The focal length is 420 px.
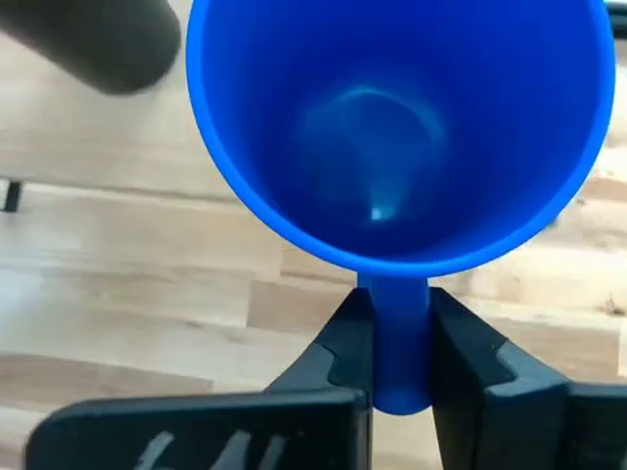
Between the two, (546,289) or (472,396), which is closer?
(472,396)

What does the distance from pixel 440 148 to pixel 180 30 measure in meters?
0.159

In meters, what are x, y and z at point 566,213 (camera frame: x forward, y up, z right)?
(0.319, 0.017, 0.202)

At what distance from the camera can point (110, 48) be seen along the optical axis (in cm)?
19.5

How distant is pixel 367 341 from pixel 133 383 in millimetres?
337

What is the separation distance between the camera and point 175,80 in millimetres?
225

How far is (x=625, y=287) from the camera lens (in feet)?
0.995

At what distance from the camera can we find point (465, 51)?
0.384ft

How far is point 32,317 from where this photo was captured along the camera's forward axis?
1.262ft

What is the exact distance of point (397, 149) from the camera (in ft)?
0.512

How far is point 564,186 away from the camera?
7.3 cm

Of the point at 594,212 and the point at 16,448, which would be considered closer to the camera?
the point at 16,448

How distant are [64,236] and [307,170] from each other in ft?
1.044

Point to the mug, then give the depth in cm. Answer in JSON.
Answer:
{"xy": [400, 124], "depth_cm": 15.5}

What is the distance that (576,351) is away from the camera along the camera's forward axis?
302mm

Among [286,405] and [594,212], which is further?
[594,212]

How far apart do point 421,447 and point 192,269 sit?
229 millimetres

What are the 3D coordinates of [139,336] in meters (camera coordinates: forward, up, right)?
(0.365, -0.083, -0.141)
